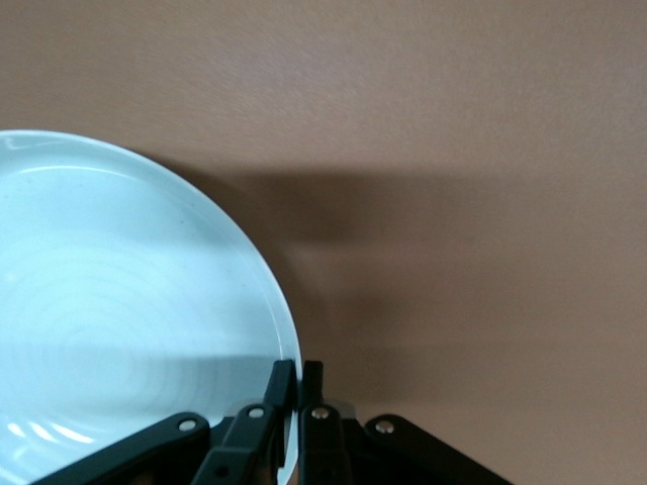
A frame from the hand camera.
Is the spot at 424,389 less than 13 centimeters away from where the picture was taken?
no

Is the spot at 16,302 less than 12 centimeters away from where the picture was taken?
no

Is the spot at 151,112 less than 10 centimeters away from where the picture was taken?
no

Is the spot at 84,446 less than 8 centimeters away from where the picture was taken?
no

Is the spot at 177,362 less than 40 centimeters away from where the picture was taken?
yes

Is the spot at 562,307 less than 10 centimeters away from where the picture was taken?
no

